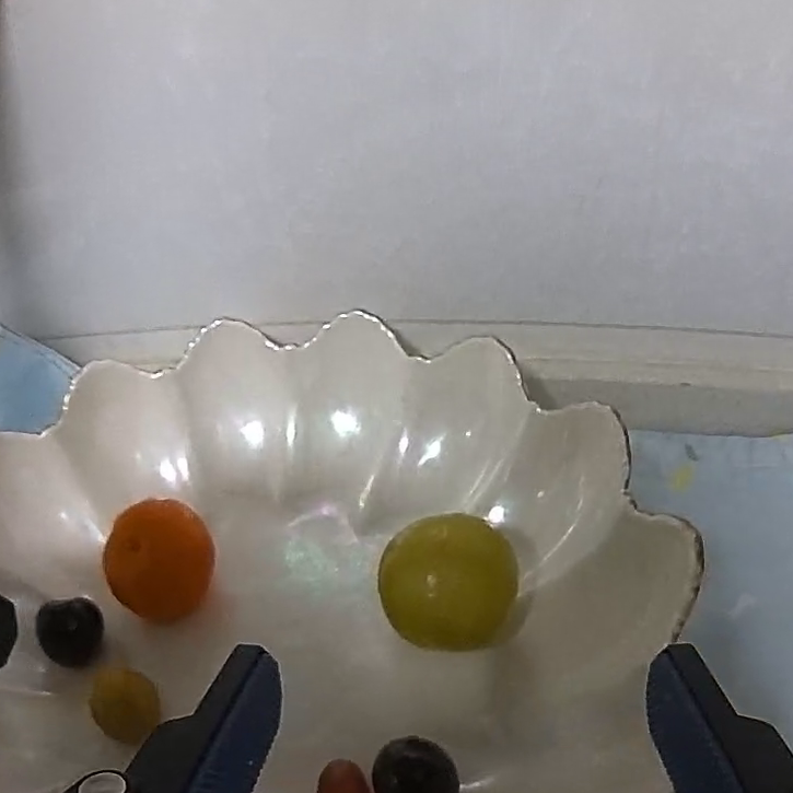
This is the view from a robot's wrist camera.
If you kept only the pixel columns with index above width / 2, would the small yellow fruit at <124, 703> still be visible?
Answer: No.
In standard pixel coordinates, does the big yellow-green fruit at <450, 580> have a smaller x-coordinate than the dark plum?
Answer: No.
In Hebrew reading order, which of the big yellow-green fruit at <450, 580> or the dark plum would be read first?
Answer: The big yellow-green fruit.
